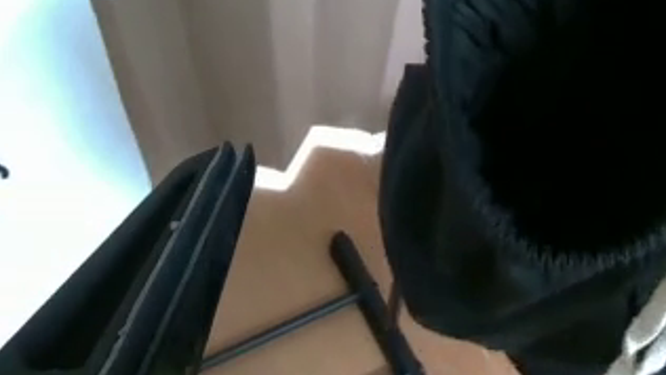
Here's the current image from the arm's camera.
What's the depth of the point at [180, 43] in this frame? It's 101.9 centimetres away.
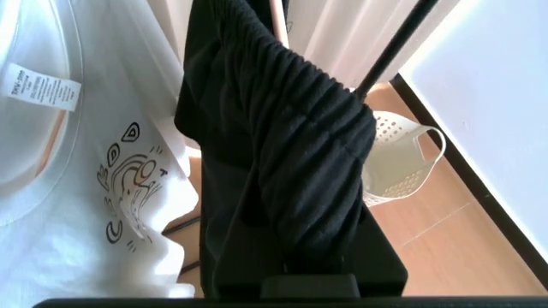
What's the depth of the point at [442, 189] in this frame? It's 141.5 centimetres away.
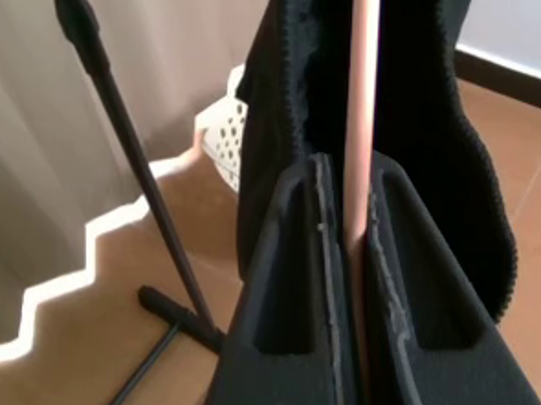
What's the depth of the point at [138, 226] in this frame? It's 143.7 centimetres away.
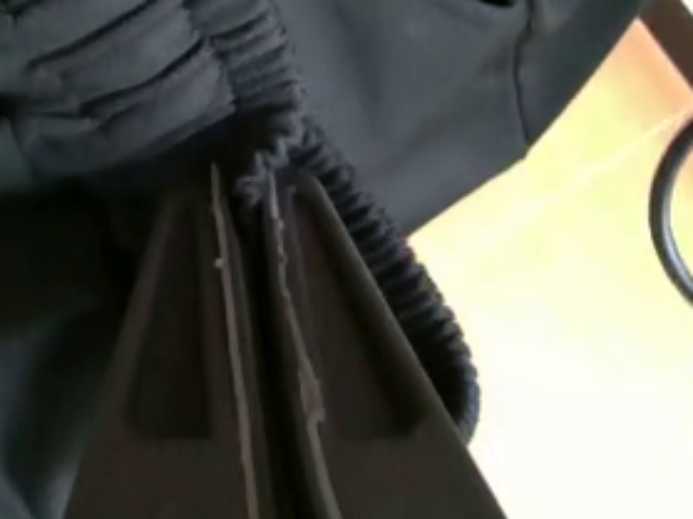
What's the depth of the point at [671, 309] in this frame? It's 136.8 centimetres away.
